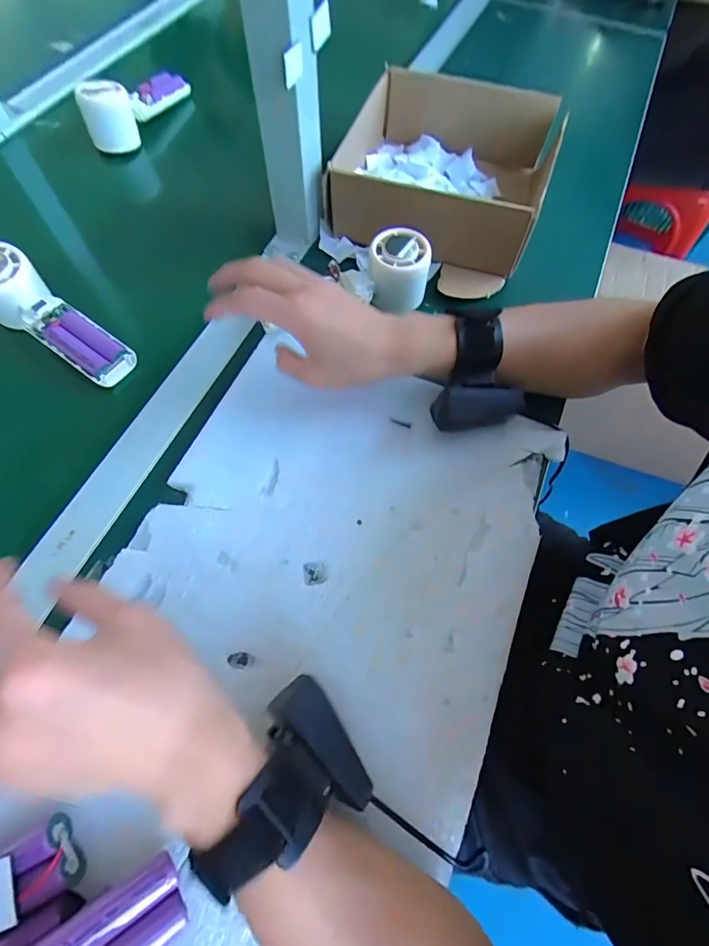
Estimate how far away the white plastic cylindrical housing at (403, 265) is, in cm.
40.8
